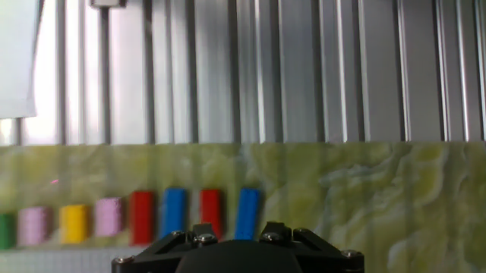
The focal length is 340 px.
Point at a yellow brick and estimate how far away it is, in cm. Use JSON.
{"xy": [73, 227], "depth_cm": 29.9}
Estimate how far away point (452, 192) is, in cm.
32.8
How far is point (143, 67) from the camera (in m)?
0.321
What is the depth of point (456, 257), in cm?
32.6
